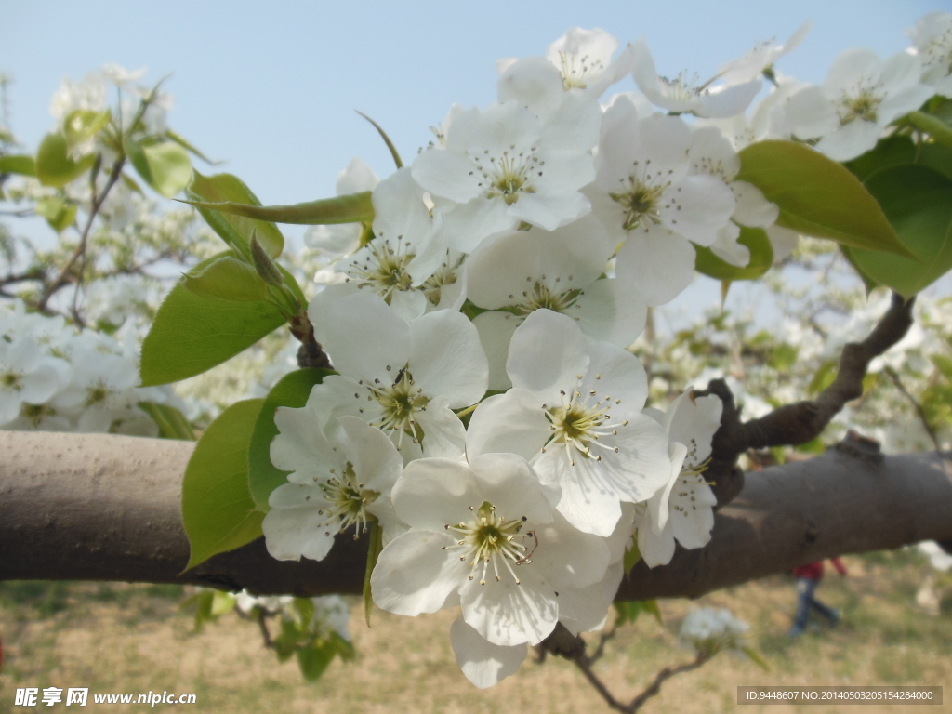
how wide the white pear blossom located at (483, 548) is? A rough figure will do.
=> around 33 millimeters
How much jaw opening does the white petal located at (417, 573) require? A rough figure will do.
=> around 13 millimeters
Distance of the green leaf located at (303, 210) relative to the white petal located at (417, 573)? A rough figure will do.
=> around 61 millimeters
